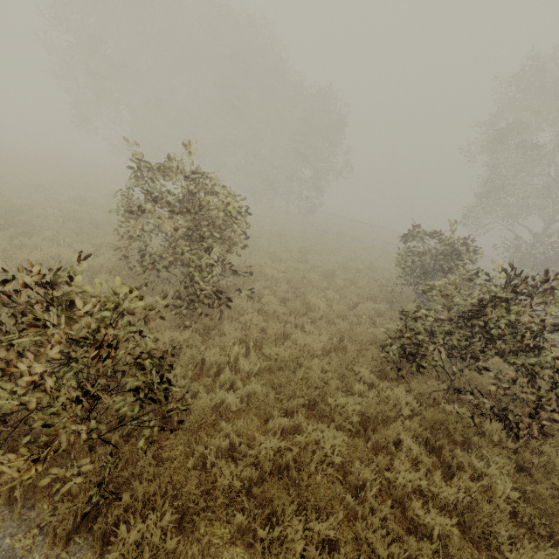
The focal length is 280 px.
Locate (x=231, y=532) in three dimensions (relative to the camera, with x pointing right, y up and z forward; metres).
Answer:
(-0.53, -2.83, 3.13)

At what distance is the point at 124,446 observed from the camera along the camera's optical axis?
3.78m

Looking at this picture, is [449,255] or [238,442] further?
[449,255]

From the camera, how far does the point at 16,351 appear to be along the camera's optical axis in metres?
2.61

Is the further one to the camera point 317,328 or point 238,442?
point 317,328

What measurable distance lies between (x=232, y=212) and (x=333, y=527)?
557 cm

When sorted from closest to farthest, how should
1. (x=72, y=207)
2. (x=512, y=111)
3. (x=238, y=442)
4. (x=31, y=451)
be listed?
(x=31, y=451) → (x=238, y=442) → (x=72, y=207) → (x=512, y=111)

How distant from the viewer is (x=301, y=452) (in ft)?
14.1

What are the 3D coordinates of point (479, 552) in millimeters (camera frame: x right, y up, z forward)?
(2588, -3540, 3625)

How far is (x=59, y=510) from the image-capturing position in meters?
2.73

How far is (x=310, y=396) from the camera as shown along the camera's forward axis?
497 centimetres

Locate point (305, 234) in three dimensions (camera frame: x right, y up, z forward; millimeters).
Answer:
(1877, 3277, 20359)

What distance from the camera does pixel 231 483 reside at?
3297 mm

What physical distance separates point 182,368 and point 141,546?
8.50 feet

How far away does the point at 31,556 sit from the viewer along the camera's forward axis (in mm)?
2545

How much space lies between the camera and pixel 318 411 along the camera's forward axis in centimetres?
509

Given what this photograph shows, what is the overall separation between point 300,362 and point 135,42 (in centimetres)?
3139

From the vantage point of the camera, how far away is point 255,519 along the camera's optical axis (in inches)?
126

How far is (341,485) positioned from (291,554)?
43.7 inches

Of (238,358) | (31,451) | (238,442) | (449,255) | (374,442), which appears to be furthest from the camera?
(449,255)

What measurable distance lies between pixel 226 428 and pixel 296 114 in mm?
28531

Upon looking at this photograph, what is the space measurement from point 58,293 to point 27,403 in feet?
3.12
